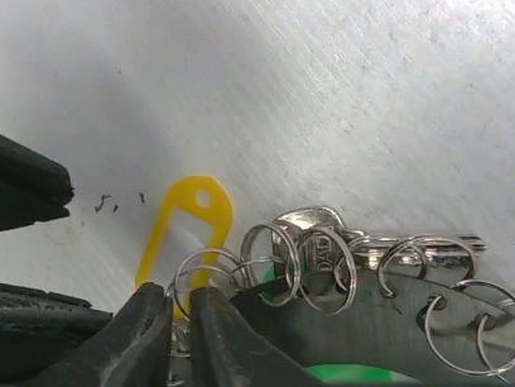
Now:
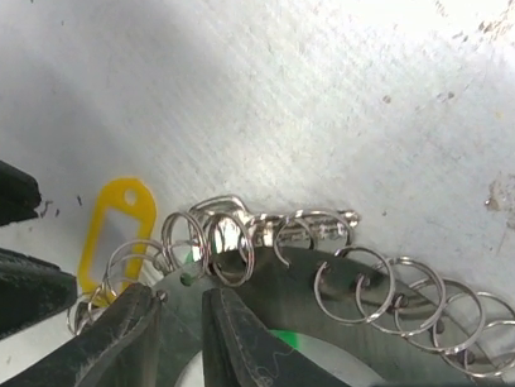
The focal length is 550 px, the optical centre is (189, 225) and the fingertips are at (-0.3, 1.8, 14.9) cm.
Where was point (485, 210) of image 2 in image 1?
out of view
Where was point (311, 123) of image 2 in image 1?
[436, 129]
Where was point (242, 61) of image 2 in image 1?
[355, 48]
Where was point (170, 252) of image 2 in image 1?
[248, 268]
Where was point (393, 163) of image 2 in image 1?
out of view
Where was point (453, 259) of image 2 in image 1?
out of view
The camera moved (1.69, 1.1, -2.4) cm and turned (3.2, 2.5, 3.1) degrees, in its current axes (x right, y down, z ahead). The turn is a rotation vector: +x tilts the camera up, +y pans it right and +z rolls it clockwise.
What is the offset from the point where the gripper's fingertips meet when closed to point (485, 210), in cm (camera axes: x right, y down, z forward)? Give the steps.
Same point in image 1: out of view, so can't triangulate
Depth by eye ~ 14.4 cm
Right of the camera = (x - centre x) * depth / focal length = (485 - 189) * 14.4 / 550 = 7.7 cm
Down from the camera = (y - centre y) * depth / focal length = (210 - 225) * 14.4 / 550 = -0.4 cm
Offset = (right, down, depth) - fingertips = (7.7, -0.4, 14.4) - (-0.3, 1.8, 14.9) = (8.0, -2.2, -0.5) cm
Between the fingers? no
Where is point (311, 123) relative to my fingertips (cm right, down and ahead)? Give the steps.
Same point in image 1: (436, 129)
Lens distortion: small
Without the rotation = (436, 129) rotated by (-3.2, -2.5, -3.1) degrees = (401, 150)
Parallax in x = 401 - 311 = 90 px
Pixels from centre = 401 - 189 = 212 px
Depth = (focal length * move right - pixels from centre * move ahead) / parallax = (550 * 1.69 - 212 * (-2.4)) / 90 = (929.5 - (-508.8)) / 90 = 1438.3 / 90 = 16.0 cm
Right of the camera = (x - centre x) * depth / focal length = (311 - 189) * 16.0 / 550 = 3.5 cm
Down from the camera = (y - centre y) * depth / focal length = (123 - 225) * 16.0 / 550 = -3.0 cm
Offset = (right, down, depth) - fingertips = (3.5, -3.0, 16.0) - (-0.3, 1.8, 14.9) = (3.8, -4.8, 1.1) cm
Between the fingers? no
